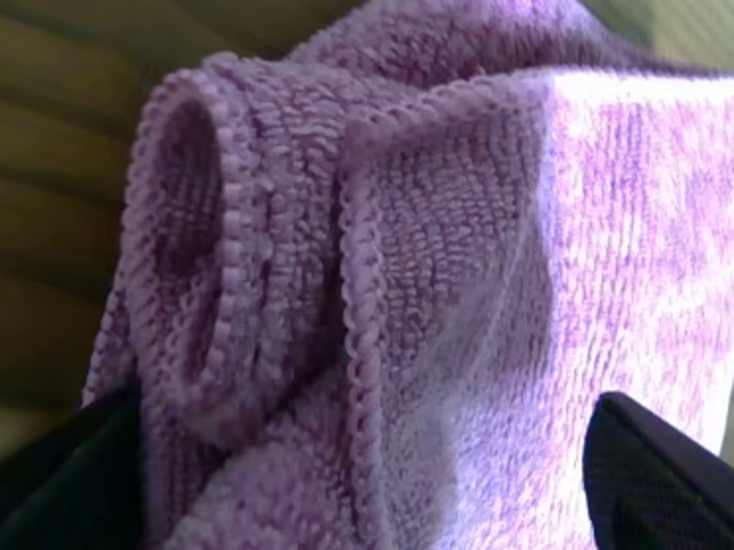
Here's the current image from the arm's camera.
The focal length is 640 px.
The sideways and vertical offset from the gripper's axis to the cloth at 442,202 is 1 inch right and 1 inch up.
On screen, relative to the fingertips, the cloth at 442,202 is higher.
